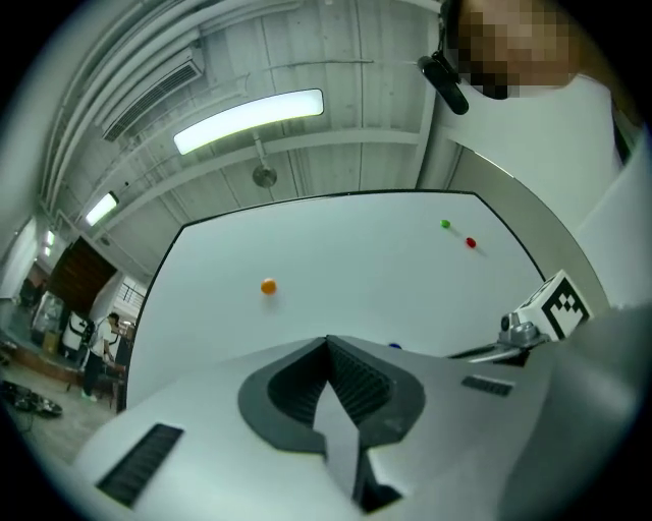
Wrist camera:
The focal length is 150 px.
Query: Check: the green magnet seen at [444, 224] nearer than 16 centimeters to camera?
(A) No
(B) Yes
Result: A
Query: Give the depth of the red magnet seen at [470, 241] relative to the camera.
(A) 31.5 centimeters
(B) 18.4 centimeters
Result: A
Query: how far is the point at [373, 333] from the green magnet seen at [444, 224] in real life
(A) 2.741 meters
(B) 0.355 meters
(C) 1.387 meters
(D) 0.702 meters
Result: B
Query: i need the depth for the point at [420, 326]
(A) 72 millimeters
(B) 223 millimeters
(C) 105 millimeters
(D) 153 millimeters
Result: B
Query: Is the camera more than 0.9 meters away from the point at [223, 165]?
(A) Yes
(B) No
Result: A
